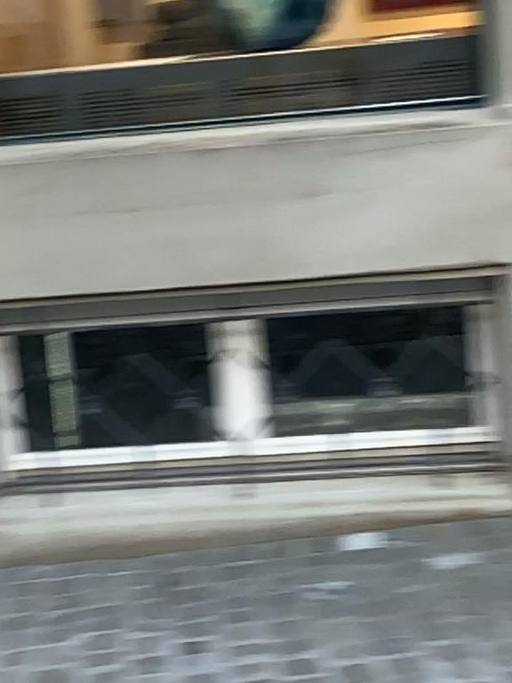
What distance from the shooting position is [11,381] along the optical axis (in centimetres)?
405

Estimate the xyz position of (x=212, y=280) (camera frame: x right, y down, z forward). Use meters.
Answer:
(-0.12, -0.16, 3.80)

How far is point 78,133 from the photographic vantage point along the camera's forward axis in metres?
3.96

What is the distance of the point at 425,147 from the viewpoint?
12.1 ft

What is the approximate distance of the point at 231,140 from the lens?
373 cm

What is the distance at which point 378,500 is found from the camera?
3943 millimetres

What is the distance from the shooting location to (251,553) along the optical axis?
3803mm

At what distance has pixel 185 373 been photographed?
4104 mm

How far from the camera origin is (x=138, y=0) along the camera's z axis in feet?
13.2

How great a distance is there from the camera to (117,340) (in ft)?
13.4
